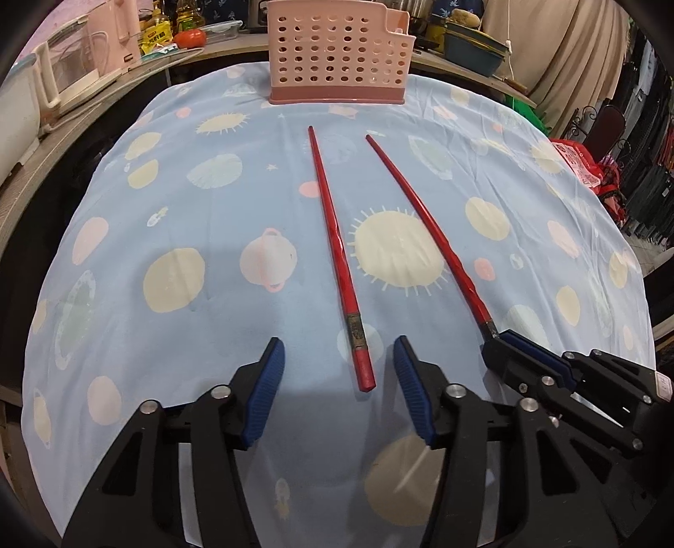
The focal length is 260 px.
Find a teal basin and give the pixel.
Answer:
[476,50]

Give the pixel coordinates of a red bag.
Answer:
[581, 165]

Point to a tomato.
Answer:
(189, 38)

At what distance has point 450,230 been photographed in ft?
0.580

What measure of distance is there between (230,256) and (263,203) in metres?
0.048

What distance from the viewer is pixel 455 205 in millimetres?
192

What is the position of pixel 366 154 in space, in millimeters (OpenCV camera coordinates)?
(26, -107, 215)

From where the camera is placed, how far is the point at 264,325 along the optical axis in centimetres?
13.0

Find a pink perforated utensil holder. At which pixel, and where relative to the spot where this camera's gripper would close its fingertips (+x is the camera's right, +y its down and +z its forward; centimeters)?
(339, 52), offset (0.2, -29.7, 9.5)

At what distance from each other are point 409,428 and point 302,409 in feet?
0.172

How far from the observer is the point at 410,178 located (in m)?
0.203

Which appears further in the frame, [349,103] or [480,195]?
[349,103]

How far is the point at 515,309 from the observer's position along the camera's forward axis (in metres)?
0.147

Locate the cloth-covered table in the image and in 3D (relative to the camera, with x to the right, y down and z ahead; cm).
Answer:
(168,210), at (-12.9, -4.8, 16.3)

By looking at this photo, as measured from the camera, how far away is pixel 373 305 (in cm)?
14.1

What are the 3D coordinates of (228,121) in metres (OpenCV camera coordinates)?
(-0.122, -0.170, 0.236)

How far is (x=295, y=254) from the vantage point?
0.507 ft

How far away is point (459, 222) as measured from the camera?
182mm

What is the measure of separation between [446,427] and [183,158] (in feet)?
0.893

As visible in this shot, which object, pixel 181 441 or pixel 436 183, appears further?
pixel 436 183

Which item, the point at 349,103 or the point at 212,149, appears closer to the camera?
the point at 212,149

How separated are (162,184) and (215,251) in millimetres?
102
